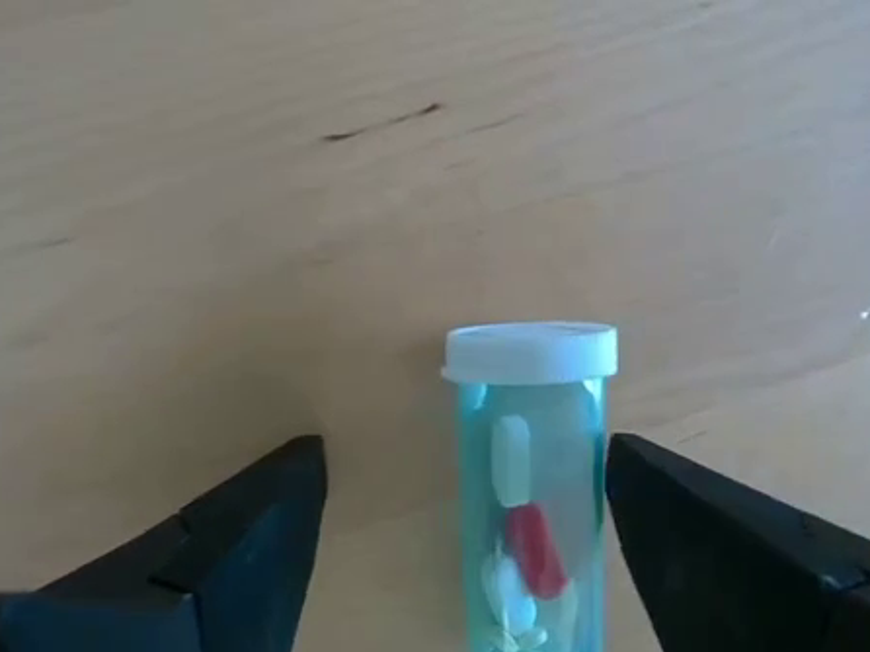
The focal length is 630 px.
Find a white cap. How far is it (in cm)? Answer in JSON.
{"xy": [519, 352], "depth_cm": 9.5}
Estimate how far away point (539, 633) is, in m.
0.10
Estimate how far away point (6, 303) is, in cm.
9.9
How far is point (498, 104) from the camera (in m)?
0.11
